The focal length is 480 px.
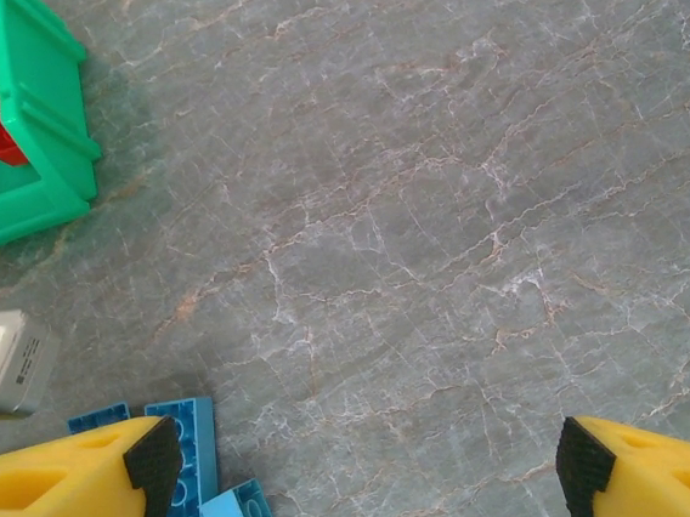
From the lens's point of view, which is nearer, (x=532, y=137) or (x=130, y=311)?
(x=532, y=137)

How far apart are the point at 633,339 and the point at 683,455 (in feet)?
0.66

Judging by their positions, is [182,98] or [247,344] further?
[182,98]

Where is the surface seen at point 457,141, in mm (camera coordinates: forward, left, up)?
(292, -70, 73)

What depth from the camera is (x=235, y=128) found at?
1.088ft

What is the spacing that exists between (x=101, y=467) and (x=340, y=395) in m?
0.21

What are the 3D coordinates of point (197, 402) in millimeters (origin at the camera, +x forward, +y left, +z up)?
(272, 84, -82)

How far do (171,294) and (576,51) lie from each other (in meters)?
0.30

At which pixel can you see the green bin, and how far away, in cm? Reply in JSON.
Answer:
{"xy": [27, 131], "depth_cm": 27.9}

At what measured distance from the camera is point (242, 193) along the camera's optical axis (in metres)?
0.32

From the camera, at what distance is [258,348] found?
28.9 centimetres

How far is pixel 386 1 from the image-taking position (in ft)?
1.08

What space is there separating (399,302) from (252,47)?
21.5 centimetres

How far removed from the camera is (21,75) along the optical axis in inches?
11.47

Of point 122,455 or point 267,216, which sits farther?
point 267,216

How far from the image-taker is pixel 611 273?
0.831 ft

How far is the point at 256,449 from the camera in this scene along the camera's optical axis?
0.902 ft

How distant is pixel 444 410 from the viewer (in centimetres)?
25.6
